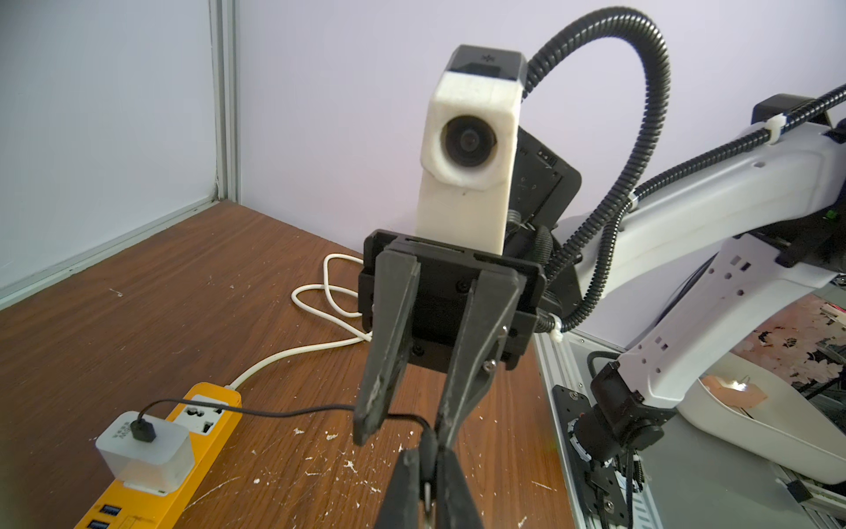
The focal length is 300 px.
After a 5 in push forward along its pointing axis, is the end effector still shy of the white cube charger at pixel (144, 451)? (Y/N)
N.
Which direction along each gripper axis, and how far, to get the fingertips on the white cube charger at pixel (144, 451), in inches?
Left 8.1 in, then down 4.3 in, then forward 3.2 in.
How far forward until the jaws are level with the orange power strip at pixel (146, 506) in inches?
2.8 in.
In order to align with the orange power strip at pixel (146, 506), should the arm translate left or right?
Left.
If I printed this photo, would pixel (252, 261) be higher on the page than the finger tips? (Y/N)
Y.
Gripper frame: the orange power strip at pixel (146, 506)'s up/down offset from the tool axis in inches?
Down 6.3 in.
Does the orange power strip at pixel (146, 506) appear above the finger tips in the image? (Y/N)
N.
